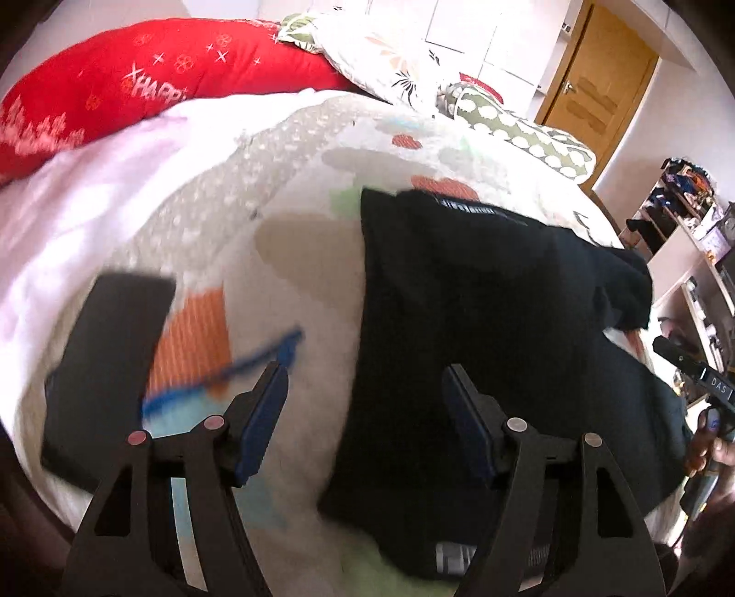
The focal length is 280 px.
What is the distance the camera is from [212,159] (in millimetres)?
266

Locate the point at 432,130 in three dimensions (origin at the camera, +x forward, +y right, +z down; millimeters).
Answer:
(427, 121, -301)

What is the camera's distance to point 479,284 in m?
0.206

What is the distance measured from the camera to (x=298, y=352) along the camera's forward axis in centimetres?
16.2

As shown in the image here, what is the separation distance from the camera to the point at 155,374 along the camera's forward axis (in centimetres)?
13.0

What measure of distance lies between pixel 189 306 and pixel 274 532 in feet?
0.479

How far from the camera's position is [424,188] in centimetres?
30.6

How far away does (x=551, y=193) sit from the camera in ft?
1.345

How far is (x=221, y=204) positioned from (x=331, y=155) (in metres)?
0.154

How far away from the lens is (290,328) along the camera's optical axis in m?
0.170

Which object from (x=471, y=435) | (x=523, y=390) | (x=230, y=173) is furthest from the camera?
(x=230, y=173)

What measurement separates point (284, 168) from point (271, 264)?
0.481 feet

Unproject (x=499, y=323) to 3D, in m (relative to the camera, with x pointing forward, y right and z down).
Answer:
(0.188, 0.098, 0.016)

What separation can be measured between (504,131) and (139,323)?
717 mm

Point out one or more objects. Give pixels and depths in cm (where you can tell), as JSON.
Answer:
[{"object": "wooden door", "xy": [596, 82]}, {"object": "red cushion", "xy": [138, 78]}, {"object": "blue strap", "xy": [257, 362], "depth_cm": 15.2}, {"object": "patterned bedspread", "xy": [298, 193], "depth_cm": 25.4}]

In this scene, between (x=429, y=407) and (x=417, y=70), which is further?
(x=417, y=70)

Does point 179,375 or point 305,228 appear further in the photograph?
point 305,228

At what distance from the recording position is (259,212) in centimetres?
22.8
